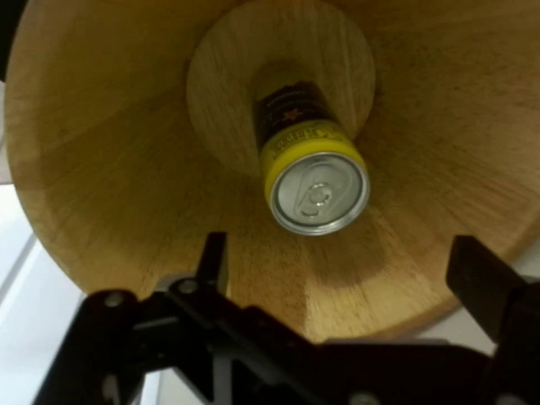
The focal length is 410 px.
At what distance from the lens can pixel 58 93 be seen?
206mm

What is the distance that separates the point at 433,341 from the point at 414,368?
0.044 feet

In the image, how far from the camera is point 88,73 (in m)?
0.22

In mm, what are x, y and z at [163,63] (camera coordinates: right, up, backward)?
(-77, 100, -296)

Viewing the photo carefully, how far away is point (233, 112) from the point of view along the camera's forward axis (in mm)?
363

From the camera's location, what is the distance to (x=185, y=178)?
347 millimetres

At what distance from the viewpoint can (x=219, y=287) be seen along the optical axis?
12.9cm

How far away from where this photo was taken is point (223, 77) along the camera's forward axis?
0.35m

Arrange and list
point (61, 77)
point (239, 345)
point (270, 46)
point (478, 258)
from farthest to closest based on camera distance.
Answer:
point (270, 46) > point (61, 77) > point (478, 258) > point (239, 345)

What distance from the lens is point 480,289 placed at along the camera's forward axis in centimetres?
13.8

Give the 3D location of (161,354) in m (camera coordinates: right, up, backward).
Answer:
(-0.030, -0.042, -0.114)

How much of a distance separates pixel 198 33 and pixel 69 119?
0.13 m

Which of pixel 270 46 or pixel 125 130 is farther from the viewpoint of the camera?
pixel 270 46

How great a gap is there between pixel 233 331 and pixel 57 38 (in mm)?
163

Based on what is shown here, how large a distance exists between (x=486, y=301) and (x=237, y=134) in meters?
0.28

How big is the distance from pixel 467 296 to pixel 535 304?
0.04m

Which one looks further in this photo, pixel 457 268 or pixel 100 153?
pixel 100 153

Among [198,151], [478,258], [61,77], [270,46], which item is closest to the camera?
[478,258]

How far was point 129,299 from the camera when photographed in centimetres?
10.8

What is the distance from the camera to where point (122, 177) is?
11.35 inches

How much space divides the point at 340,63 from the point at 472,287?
0.835 feet

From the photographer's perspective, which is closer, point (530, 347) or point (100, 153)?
point (530, 347)

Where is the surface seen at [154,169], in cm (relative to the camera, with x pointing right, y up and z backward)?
(-9.0, 2.6, -32.0)
